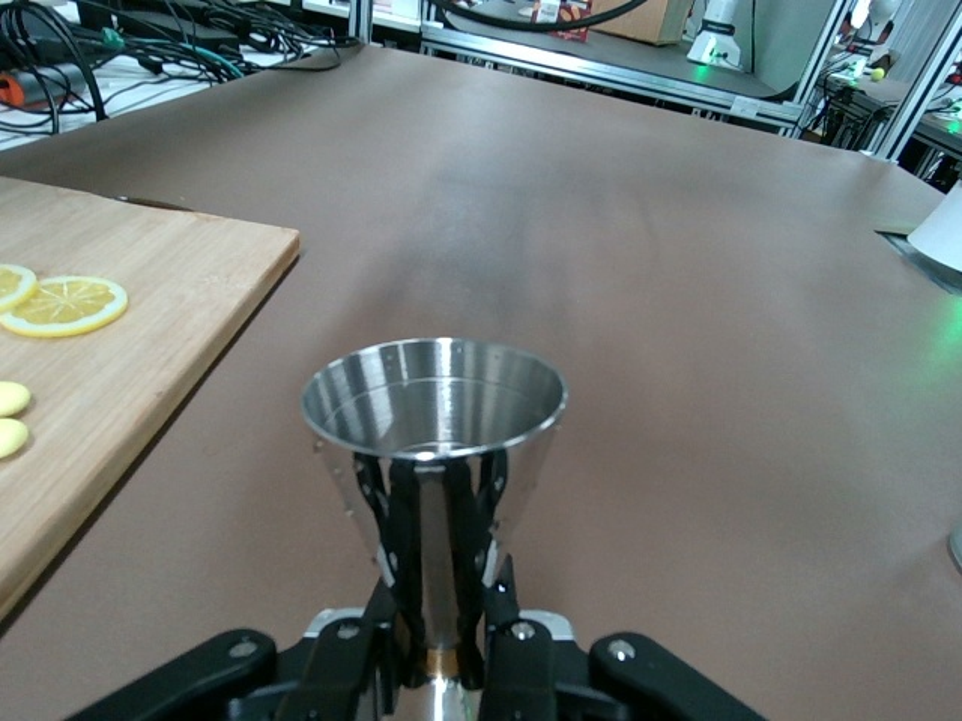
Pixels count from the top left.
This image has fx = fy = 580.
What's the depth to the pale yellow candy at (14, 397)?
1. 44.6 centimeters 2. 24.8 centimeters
2. 24.8 centimeters
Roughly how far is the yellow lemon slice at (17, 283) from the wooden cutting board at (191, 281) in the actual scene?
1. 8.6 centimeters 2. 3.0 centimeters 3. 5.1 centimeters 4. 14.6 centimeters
1. 8.6 centimeters
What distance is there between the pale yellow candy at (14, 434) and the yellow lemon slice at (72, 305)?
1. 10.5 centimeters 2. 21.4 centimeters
1. 10.5 centimeters
